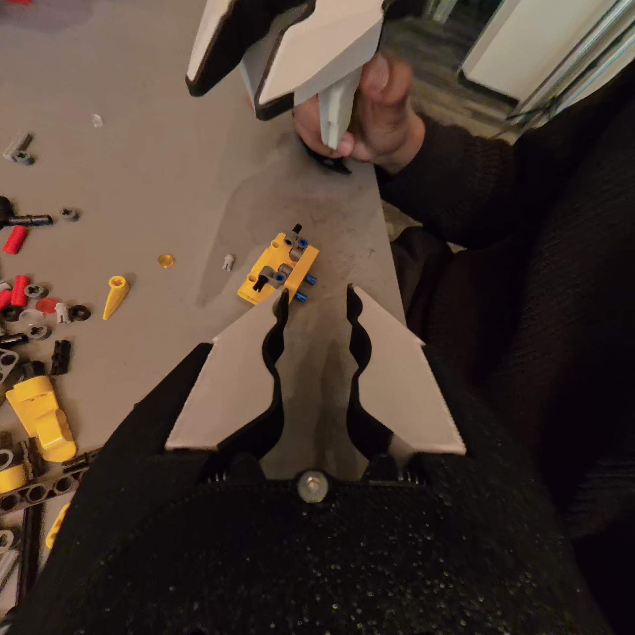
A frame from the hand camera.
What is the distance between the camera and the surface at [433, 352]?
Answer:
approximately 0.091 m
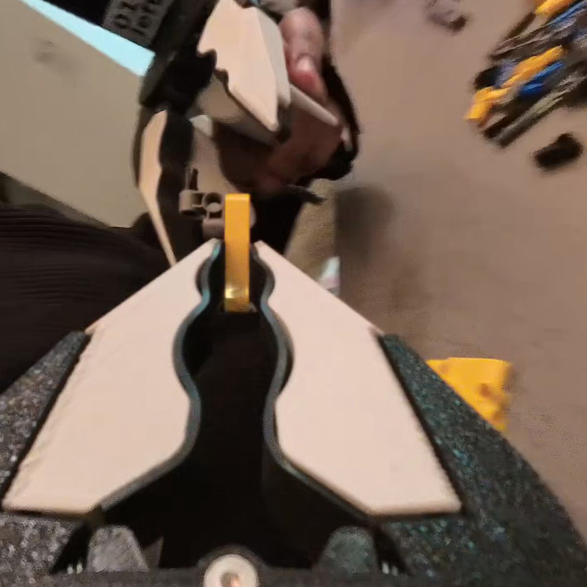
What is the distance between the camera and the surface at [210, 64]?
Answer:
approximately 0.222 m
